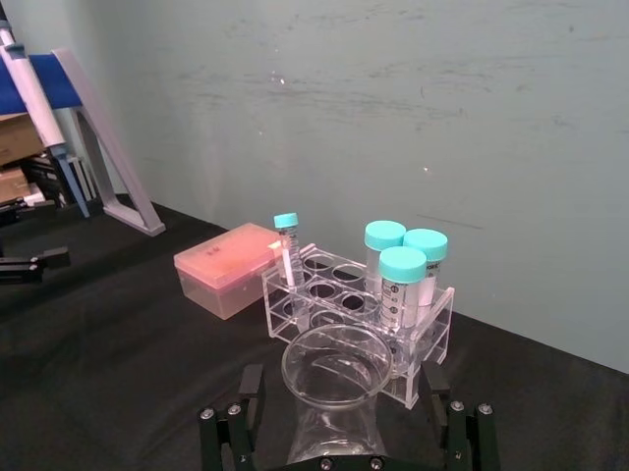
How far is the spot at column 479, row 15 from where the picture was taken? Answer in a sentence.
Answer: I'd say 53 centimeters.
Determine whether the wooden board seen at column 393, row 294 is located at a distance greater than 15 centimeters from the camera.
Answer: I don't see any wooden board in this image.
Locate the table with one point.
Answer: column 119, row 373
